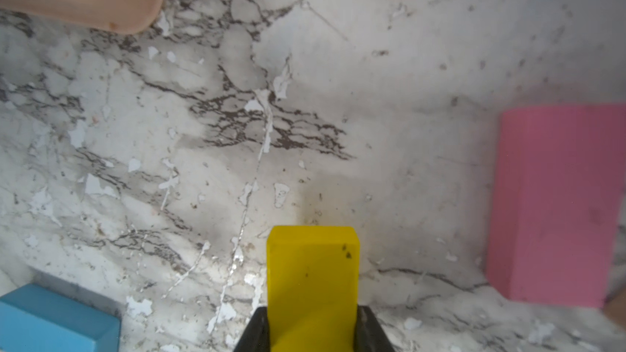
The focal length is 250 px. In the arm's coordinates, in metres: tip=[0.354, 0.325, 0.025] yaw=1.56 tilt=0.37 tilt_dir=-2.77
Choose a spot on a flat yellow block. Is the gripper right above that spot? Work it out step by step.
Flat yellow block: at (313, 287)
Spot straight below the gripper: (308, 323)
Offset right in the picture: about 0.003 m
Offset up in the picture: about 0.021 m
Picture right, in the arm's axes = (cos(yaw), sin(yaw)) = (cos(1.56), sin(1.56)) = (0.011, 1.000)
Picture up, in the arm's axes = (-sin(yaw), cos(yaw)) = (-1.000, 0.011)
Move = offset right * picture right + offset up * picture up = 0.003 * (0.011, 1.000) + 0.021 * (-1.000, 0.011) = (-0.021, 0.003) m
Target = tip + move = (0.354, 0.325) + (-0.021, 0.003) = (0.333, 0.328) m
Length of the move = sqrt((-0.021)^2 + 0.003^2) = 0.021 m
Lined up (within 0.02 m)? 0.021 >= 0.02, so no
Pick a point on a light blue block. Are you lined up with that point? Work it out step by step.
Light blue block: at (56, 331)
Spot straight below the gripper: (308, 323)
Offset right in the picture: about -0.123 m
Offset up in the picture: about -0.020 m
Picture right, in the arm's axes = (cos(yaw), sin(yaw)) = (cos(1.56), sin(1.56)) = (0.011, 1.000)
Picture up, in the arm's axes = (-sin(yaw), cos(yaw)) = (-1.000, 0.011)
Move = offset right * picture right + offset up * picture up = -0.123 * (0.011, 1.000) + (-0.020) * (-1.000, 0.011) = (0.019, -0.123) m
Target = tip + move = (0.354, 0.325) + (0.019, -0.123) = (0.373, 0.202) m
Length of the move = sqrt(0.019^2 + (-0.123)^2) = 0.124 m
Lined up (within 0.02 m)? 0.124 >= 0.02, so no
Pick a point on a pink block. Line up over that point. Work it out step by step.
Pink block: at (556, 207)
Spot straight below the gripper: (308, 323)
Offset right in the picture: about 0.079 m
Offset up in the picture: about 0.046 m
Picture right, in the arm's axes = (cos(yaw), sin(yaw)) = (cos(1.56), sin(1.56)) = (0.011, 1.000)
Picture up, in the arm's axes = (-sin(yaw), cos(yaw)) = (-1.000, 0.011)
Move = offset right * picture right + offset up * picture up = 0.079 * (0.011, 1.000) + 0.046 * (-1.000, 0.011) = (-0.045, 0.080) m
Target = tip + move = (0.354, 0.325) + (-0.045, 0.080) = (0.309, 0.405) m
Length of the move = sqrt((-0.045)^2 + 0.080^2) = 0.092 m
Lined up before moving (within 0.02 m)? 0.092 >= 0.02, so no
